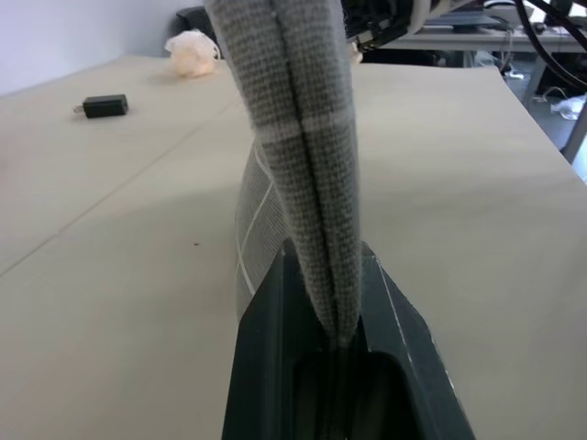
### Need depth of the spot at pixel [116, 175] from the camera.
Estimated at 344 millimetres.

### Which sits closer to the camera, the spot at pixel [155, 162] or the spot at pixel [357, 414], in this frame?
The closer one is the spot at pixel [357, 414].

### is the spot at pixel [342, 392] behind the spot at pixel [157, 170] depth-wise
no

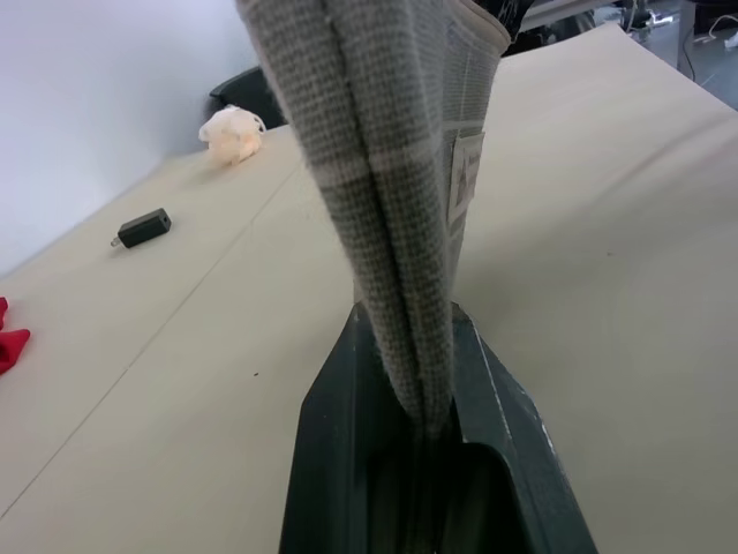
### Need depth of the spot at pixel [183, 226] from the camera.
Estimated at 522 millimetres.

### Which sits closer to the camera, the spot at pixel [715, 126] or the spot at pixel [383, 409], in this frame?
The closer one is the spot at pixel [383, 409].

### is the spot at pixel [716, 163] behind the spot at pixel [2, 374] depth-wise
no

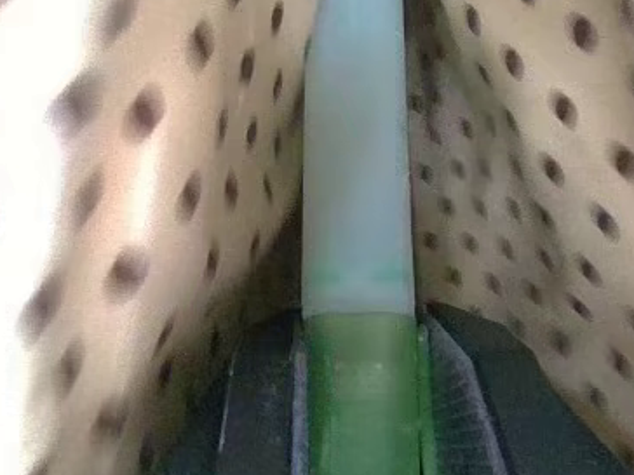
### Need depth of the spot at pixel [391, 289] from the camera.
Estimated at 90 millimetres.

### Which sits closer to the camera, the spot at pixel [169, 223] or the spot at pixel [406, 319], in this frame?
The closer one is the spot at pixel [169, 223].

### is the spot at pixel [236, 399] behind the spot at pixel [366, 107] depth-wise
no

